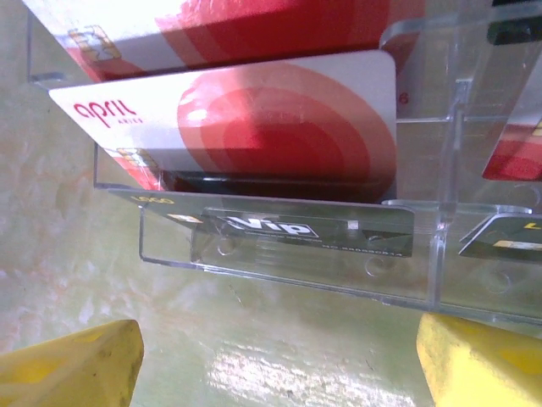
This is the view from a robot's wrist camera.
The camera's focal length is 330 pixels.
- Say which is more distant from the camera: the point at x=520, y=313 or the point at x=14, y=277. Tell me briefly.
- The point at x=14, y=277, by depth.
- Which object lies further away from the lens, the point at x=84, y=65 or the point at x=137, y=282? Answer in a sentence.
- The point at x=137, y=282 is more distant.
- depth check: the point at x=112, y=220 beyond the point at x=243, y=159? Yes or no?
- yes
